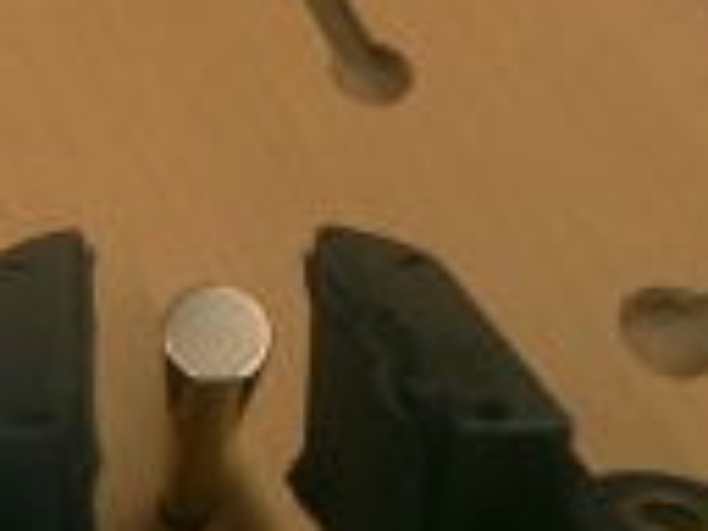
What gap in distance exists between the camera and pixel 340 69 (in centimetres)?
14.9

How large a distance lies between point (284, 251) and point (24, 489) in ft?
0.185

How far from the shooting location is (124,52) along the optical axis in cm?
13.6

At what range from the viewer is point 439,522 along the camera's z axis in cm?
7.4

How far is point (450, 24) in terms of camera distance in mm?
154

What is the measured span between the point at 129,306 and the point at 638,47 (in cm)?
7.7

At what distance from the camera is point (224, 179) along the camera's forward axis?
12.8 centimetres

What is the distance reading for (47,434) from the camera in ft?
0.228

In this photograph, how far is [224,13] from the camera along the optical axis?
0.480 feet

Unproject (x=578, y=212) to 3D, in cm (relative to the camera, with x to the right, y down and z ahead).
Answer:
(2.4, -0.6, 14.5)

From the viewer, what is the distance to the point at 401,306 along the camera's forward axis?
0.088 meters

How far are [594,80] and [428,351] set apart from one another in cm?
8.1

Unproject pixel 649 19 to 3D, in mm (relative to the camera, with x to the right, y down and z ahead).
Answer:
(36, -31, 161)

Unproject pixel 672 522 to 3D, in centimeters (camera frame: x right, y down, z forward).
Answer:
(1.7, 1.4, 7.2)

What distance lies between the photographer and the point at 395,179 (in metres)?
0.143

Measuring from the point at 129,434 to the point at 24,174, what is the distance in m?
0.033
